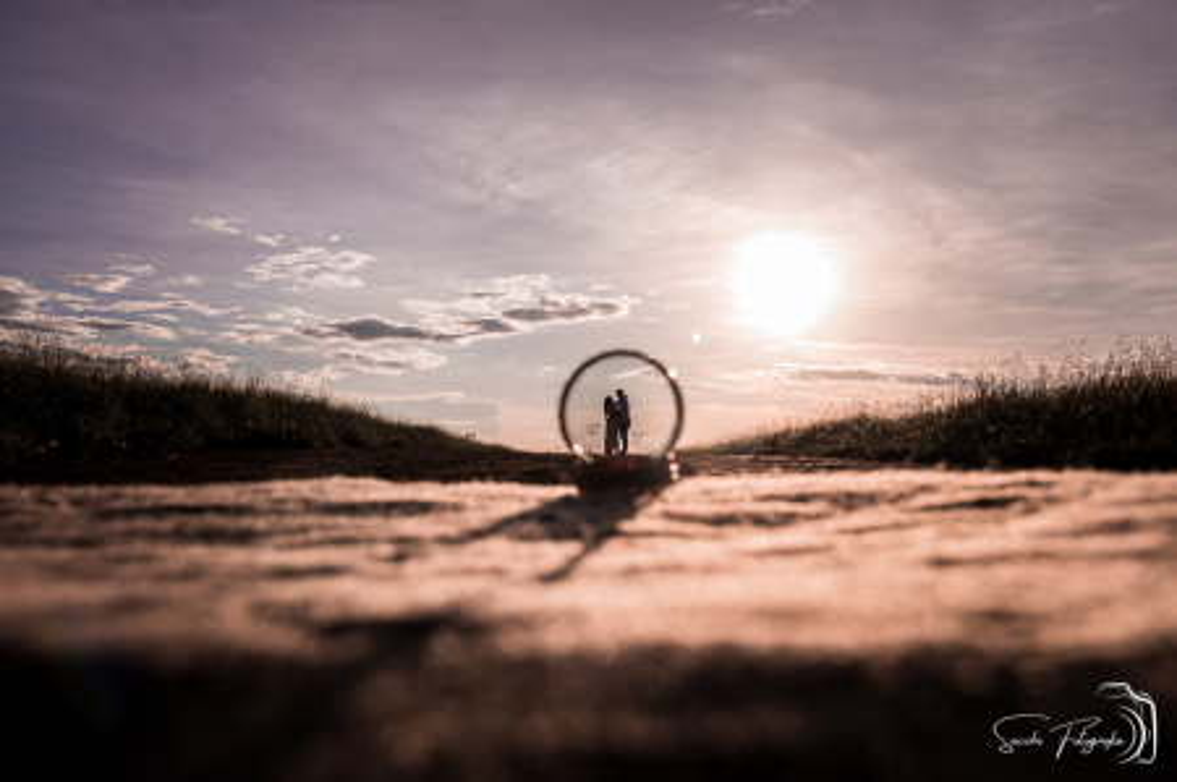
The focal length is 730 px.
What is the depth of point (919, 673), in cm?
4.2
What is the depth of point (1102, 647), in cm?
4.4
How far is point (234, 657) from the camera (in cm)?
4.2
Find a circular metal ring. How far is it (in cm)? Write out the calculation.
Pixel: (621, 354)
Edges: (561, 401), (681, 393)
Size in pixels = sqrt((681 - 561)^2 + (401 - 393)^2) = 120 px
True size ≈ 2.1 cm
Distance from the camera = focal length * true size / size in pixels = 730 * 2.1 / 120 = 12.8 cm
